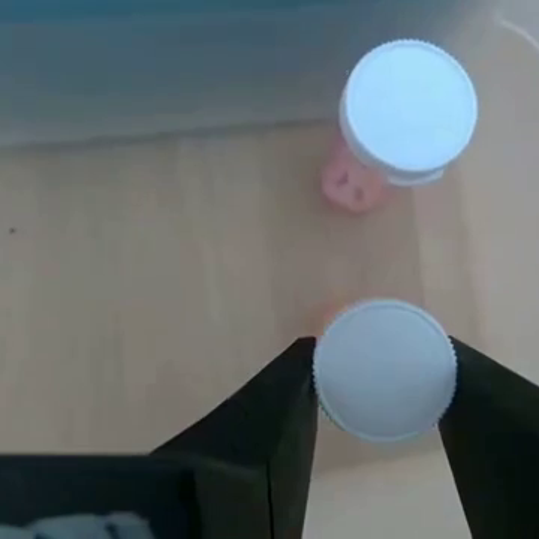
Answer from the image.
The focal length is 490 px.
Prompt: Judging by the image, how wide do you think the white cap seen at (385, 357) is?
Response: 2.6 cm

